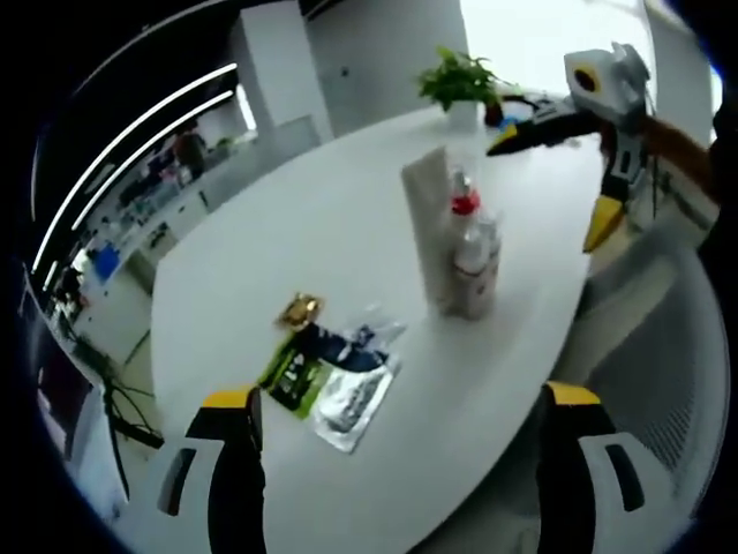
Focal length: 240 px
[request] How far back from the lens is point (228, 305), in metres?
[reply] Approx. 0.38 m
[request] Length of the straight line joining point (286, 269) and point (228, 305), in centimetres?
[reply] Approx. 13 cm
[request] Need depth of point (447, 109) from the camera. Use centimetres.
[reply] Approx. 75 cm
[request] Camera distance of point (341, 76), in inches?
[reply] Approx. 84 in
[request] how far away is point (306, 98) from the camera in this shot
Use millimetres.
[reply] Approx. 1953 mm
